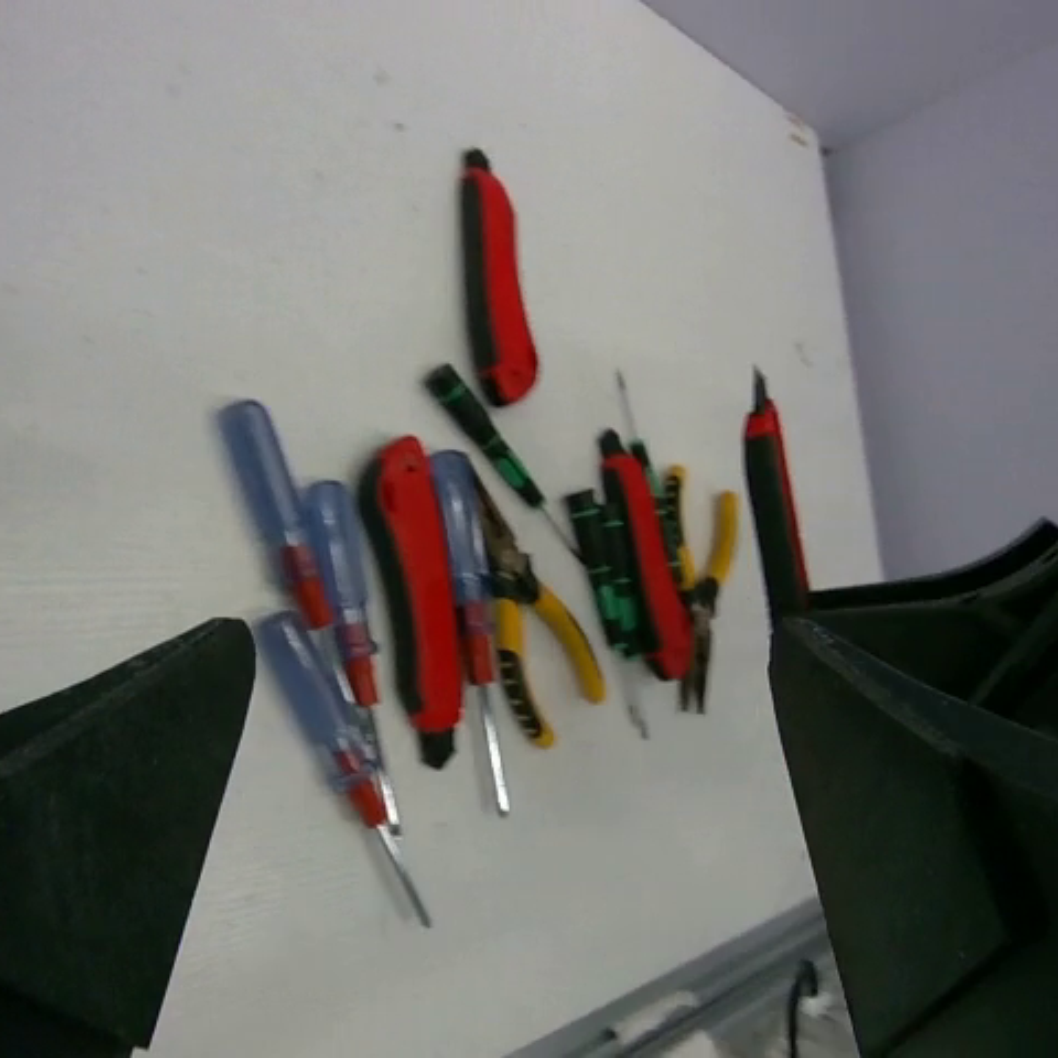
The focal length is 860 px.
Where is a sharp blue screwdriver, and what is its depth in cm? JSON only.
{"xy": [327, 505], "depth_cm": 37.9}
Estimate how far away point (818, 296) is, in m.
0.800
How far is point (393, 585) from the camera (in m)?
0.404
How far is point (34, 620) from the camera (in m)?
0.303
